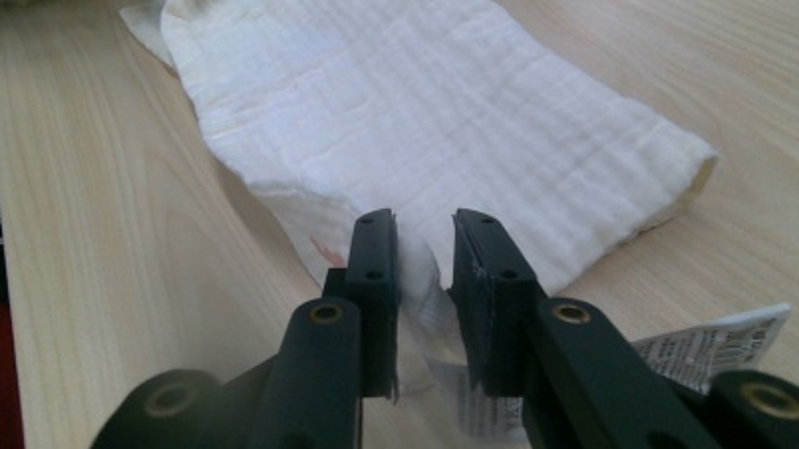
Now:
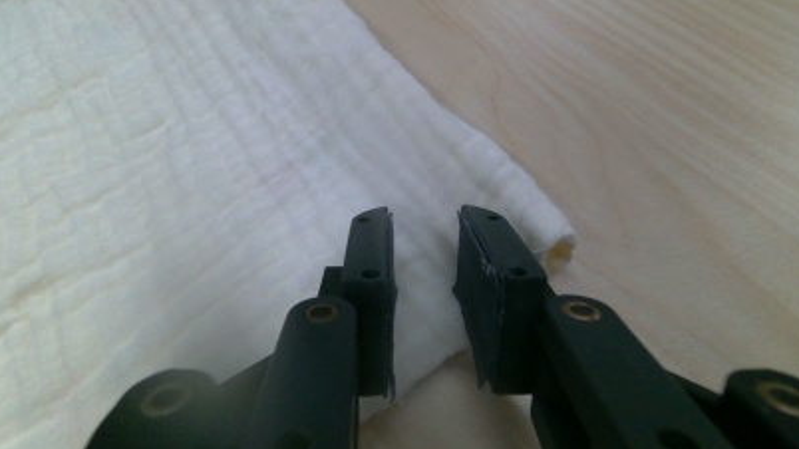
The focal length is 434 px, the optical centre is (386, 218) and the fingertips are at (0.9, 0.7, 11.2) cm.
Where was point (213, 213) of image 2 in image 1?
[414, 161]
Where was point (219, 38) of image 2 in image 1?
[405, 36]
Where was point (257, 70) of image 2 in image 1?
[436, 54]
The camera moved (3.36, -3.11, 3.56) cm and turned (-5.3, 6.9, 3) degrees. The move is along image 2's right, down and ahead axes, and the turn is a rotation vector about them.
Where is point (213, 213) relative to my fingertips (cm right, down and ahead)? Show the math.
Same point in image 1: (414, 161)
Lens distortion: small
Corrected for the turn = (414, 161) rotated by (5.3, -6.9, -3) degrees = (358, 119)
Shift in x = 358 - 213 = 145 px
Pixels from centre = 358 - 386 = -28 px
Depth = (focal length × move right - pixels from centre × move ahead) / shift = (434 × 3.36 - (-28) × 3.56) / 145 = (1458.24 - (-99.68)) / 145 = 1557.92 / 145 = 10.7 cm
Right of the camera = (x - centre x) × depth / focal length = (213 - 386) × 10.7 / 434 = -4.3 cm
Down from the camera = (y - centre y) × depth / focal length = (213 - 218) × 10.7 / 434 = -0.1 cm
From the fingertips = (right, down, depth) - fingertips = (-4.3, -0.1, 10.7) - (0.9, 0.7, 11.2) = (-5.2, -0.8, -0.5) cm
Between the fingers? no
